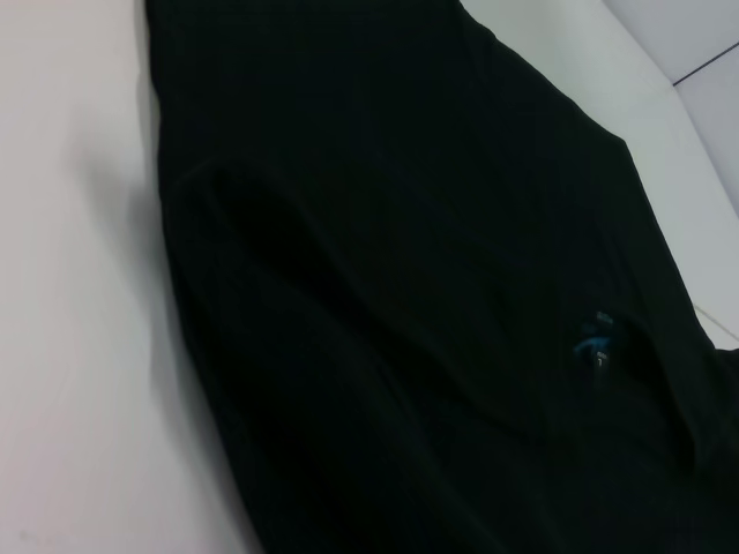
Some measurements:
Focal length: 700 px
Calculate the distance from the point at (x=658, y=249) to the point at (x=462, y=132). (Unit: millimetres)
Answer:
Close to 263 millimetres.
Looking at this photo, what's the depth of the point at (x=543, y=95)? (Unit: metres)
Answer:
Close to 0.535 metres.
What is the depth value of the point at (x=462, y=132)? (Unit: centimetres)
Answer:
Estimated at 40.4 centimetres.
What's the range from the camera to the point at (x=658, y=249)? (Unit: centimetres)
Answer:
Around 58.0 centimetres.
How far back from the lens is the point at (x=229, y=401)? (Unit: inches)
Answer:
Roughly 7.6 inches from the viewpoint.
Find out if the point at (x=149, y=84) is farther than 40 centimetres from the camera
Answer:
no
